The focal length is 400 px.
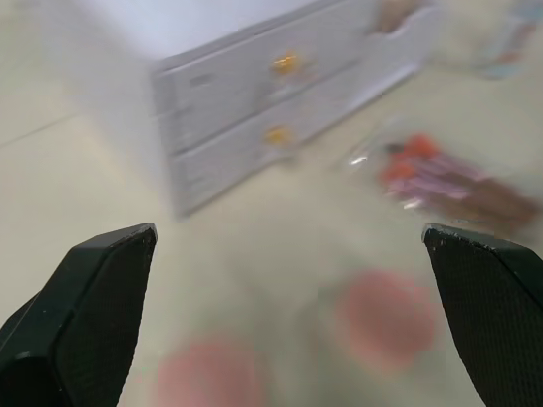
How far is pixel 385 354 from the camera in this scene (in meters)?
0.210

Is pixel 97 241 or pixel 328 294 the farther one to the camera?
pixel 328 294

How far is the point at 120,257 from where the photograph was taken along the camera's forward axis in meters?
0.075

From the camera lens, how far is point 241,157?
25.8 centimetres

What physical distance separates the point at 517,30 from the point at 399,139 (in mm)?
152

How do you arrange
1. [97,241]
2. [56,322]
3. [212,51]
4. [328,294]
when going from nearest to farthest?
[56,322], [97,241], [212,51], [328,294]

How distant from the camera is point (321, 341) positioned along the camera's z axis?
0.217 meters

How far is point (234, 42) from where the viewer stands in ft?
0.625

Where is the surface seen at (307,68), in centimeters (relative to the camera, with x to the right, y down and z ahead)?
(2.2, -8.4, 24.6)

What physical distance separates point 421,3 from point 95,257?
0.346 m

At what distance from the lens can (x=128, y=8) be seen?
7.58 inches

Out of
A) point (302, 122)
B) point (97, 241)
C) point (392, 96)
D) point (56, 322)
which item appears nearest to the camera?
point (56, 322)

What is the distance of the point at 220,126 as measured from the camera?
0.221 m

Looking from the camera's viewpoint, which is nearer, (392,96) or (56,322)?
(56,322)

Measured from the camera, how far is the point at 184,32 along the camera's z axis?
7.22 inches

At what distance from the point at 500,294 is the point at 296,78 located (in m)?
0.196

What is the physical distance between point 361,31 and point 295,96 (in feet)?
0.213

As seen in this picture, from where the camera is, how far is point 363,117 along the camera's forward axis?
33.5 cm

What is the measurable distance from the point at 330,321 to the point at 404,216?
99 mm

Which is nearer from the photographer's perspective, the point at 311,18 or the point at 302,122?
the point at 311,18

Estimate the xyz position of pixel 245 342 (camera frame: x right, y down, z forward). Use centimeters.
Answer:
(-1.4, 7.5, 21.4)

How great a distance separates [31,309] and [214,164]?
0.187 metres

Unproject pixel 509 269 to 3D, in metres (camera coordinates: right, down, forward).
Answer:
(0.042, 0.012, 0.071)
